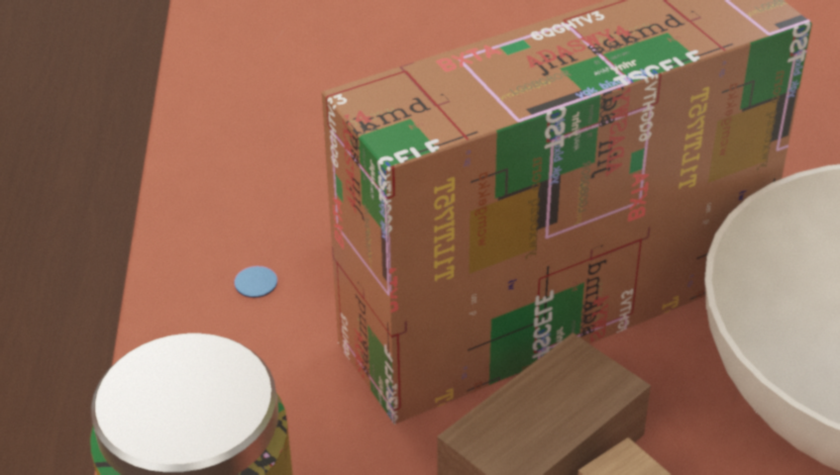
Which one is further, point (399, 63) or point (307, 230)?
point (399, 63)

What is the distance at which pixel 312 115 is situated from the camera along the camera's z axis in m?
0.914

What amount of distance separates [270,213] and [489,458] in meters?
0.239

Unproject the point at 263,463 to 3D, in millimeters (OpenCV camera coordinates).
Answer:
(-60, 87, 583)

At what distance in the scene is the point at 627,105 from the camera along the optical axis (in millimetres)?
673

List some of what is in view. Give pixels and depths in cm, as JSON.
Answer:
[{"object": "box", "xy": [547, 184], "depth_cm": 67.9}]

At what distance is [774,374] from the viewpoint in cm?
74.1

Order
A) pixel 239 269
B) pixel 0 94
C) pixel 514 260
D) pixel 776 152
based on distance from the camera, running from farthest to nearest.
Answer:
pixel 0 94, pixel 239 269, pixel 776 152, pixel 514 260

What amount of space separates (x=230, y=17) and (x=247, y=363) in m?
0.444

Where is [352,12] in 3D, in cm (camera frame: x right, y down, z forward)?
(-4.5, -14.8, 99.6)

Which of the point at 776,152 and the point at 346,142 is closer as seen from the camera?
the point at 346,142

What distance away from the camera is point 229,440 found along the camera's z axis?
56.8 cm

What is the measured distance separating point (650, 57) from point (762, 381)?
0.152 metres

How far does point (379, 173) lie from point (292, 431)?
0.161 m

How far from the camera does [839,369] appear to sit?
750 mm

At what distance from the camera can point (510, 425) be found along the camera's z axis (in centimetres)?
68.5

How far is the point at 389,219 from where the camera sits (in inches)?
25.30

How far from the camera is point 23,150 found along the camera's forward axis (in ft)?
7.756
